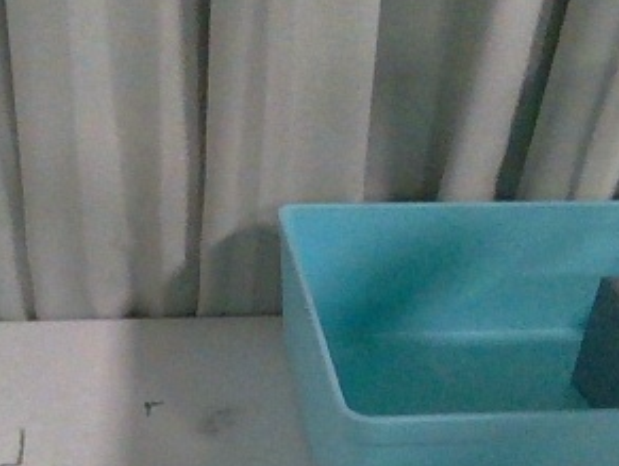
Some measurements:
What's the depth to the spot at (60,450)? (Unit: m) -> 0.485 m
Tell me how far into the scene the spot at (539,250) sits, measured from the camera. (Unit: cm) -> 61.6 cm
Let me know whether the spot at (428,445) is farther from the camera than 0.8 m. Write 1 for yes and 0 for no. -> 0
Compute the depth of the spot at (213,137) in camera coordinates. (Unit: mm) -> 553 mm
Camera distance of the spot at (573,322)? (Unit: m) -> 0.644 m
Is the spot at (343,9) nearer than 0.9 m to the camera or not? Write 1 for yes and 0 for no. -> 1
